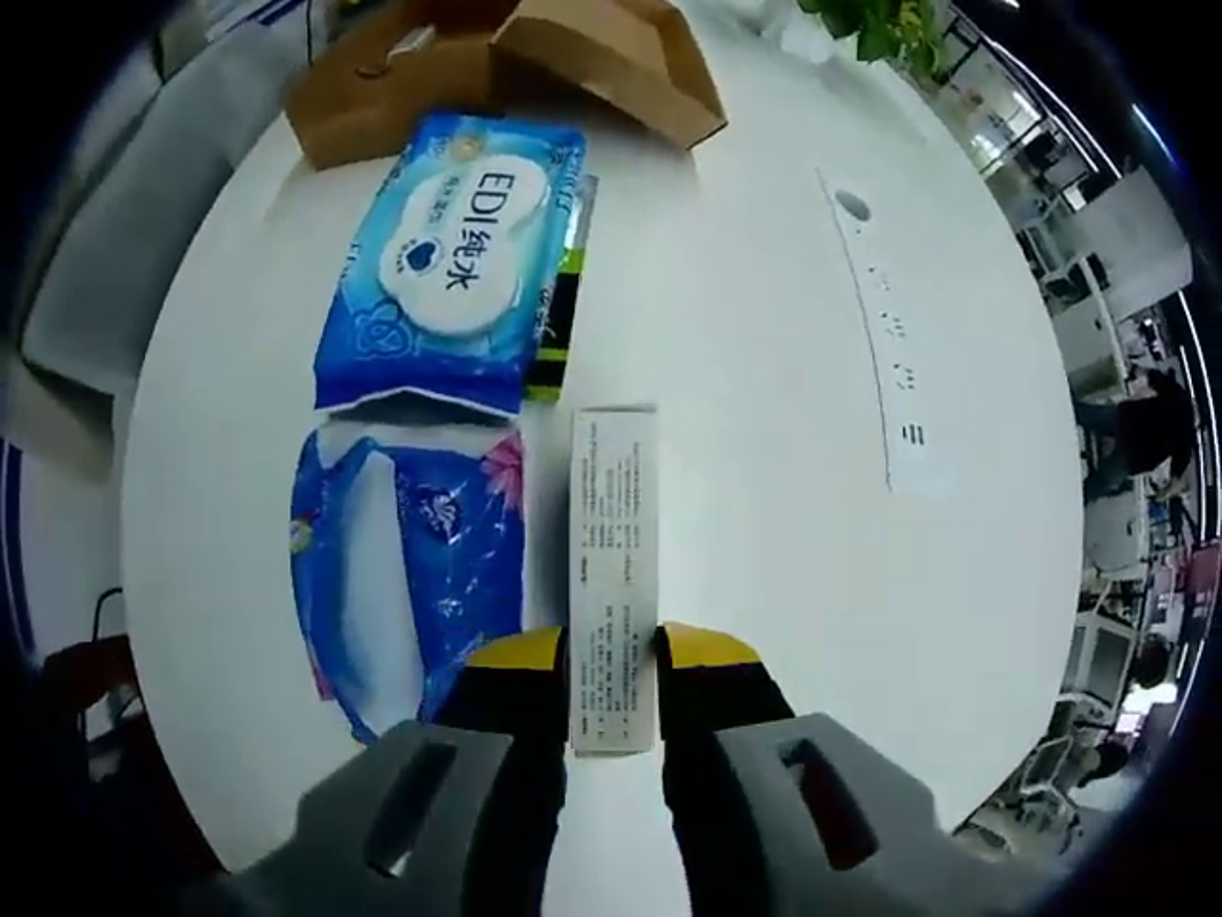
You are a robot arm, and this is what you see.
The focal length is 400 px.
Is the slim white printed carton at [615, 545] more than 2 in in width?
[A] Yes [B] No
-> B
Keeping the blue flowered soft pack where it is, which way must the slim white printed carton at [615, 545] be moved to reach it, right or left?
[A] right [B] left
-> B
